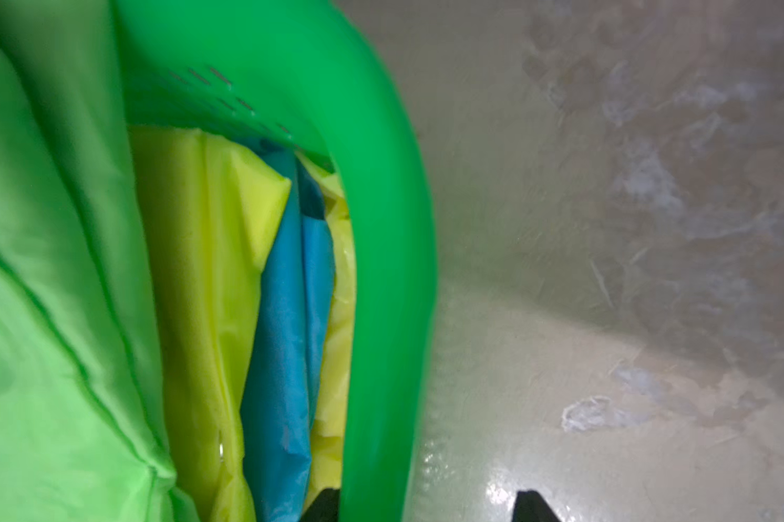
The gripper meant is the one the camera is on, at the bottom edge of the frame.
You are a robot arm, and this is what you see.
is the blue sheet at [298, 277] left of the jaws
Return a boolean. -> True
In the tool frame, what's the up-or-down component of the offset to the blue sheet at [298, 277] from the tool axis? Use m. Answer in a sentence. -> The vertical component of the blue sheet at [298, 277]'s offset from the gripper axis, in the wrist image, is 0.04 m up.
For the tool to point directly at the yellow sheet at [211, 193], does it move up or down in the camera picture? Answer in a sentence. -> Per the wrist feed, pointing the jaws at the yellow sheet at [211, 193] needs a move up.
